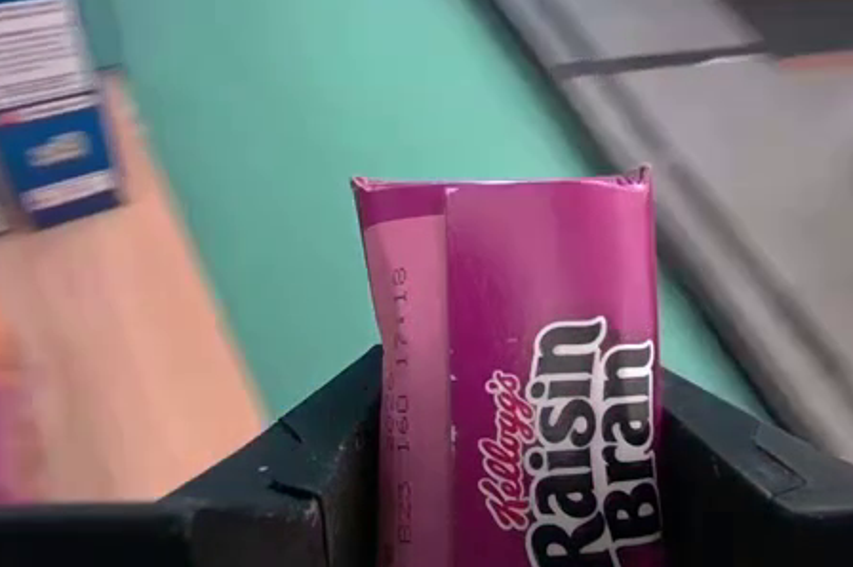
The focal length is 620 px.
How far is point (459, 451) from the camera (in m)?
0.075
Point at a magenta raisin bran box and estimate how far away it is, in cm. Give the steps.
Location: (511, 265)
Endpoints: (381, 402), (657, 393)
Size in the image = √((657 − 381)² + (402 − 393)²) = 276 px
Real size ≈ 3.5 cm
Depth = focal length × real size ÷ size in the image = 620 × 3.5 ÷ 276 = 7.9 cm
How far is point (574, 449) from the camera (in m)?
0.075
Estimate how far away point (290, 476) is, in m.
0.063
